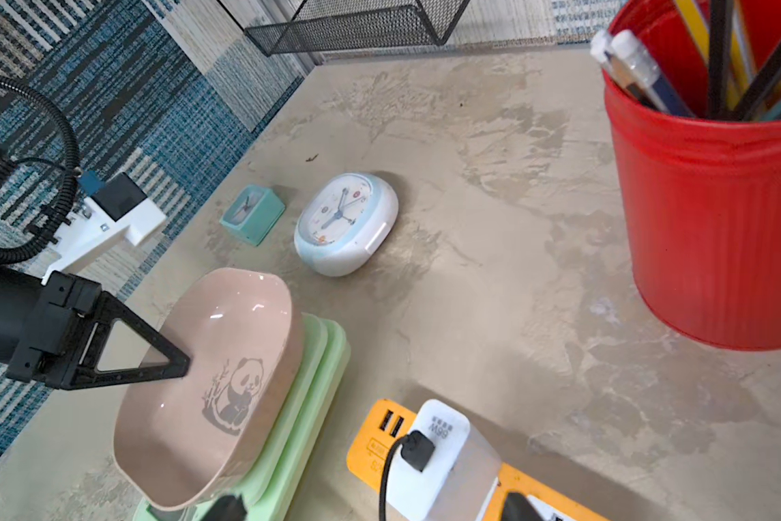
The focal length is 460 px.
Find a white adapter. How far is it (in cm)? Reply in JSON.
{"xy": [440, 498], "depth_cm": 21.1}
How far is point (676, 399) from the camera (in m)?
0.253
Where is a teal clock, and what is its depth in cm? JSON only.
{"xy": [249, 219], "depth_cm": 53.7}
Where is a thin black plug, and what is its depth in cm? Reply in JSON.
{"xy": [417, 449], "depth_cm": 21.1}
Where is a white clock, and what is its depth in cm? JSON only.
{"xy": [344, 224], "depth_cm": 43.7}
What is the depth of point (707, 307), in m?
0.237
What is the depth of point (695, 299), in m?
0.238
